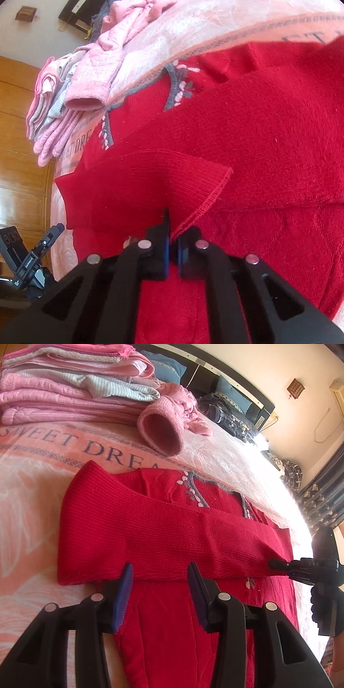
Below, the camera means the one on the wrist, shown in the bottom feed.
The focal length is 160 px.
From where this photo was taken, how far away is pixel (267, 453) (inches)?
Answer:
63.3
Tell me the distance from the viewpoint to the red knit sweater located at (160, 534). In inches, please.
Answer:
7.7
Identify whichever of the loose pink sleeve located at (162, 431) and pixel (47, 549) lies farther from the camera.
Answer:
loose pink sleeve located at (162, 431)
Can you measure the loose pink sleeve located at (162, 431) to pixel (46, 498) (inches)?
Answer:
10.2
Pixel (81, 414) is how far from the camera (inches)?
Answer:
10.3
